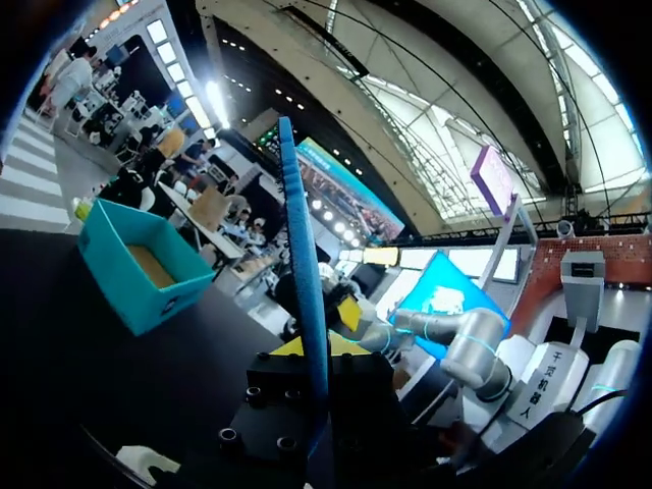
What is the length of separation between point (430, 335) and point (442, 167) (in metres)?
5.510

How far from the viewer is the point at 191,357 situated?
15.97 inches

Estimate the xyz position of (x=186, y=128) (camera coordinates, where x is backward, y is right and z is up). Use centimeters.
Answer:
(-452.8, -392.1, 345.8)

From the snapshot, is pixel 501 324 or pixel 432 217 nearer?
pixel 501 324

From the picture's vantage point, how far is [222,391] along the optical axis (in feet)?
1.262

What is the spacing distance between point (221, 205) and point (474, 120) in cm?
498.2

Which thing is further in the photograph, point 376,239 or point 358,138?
point 376,239

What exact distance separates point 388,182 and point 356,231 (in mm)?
1859

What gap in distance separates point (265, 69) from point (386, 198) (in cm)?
575.4

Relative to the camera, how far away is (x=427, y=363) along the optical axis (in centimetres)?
164.6

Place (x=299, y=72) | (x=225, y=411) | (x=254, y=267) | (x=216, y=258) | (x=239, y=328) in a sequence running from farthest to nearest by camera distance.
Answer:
(x=299, y=72) > (x=254, y=267) > (x=216, y=258) > (x=239, y=328) > (x=225, y=411)

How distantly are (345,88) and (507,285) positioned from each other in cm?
596.9

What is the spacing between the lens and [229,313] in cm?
81.6

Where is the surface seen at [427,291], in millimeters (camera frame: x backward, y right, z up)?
(-1390, 734, -300)

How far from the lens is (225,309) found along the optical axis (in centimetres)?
82.0

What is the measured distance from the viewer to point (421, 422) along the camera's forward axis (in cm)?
130.4

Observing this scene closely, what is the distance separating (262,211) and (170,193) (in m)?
4.737

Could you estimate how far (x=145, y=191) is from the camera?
1.022 meters

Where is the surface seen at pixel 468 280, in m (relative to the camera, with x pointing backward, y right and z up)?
(-1.368, 1.097, -0.236)

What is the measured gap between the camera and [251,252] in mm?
3692

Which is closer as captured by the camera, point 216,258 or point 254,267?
point 216,258

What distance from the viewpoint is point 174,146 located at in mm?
3429

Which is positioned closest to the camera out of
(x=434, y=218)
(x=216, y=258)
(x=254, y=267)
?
(x=216, y=258)
